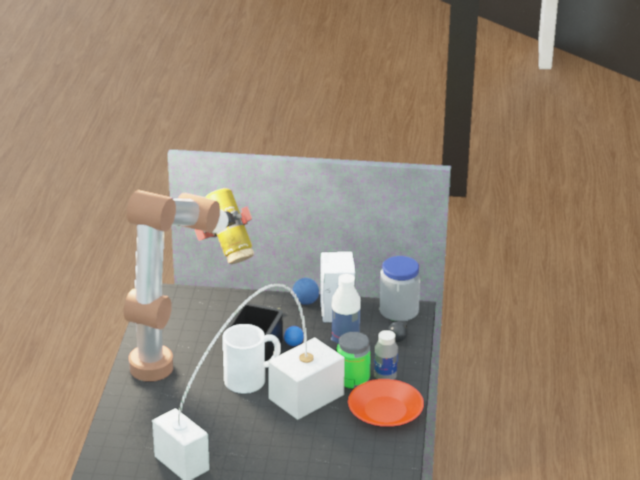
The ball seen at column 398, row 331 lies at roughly 316 cm from the camera.
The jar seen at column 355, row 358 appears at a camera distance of 301 cm.
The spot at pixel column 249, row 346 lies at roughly 307 cm from the camera.
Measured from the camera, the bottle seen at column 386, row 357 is 304 cm away.
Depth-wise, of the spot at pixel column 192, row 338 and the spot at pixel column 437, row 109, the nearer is the spot at pixel column 192, row 338.
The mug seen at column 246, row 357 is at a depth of 300 cm.
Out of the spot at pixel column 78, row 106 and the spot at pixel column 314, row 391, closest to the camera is the spot at pixel column 314, row 391.
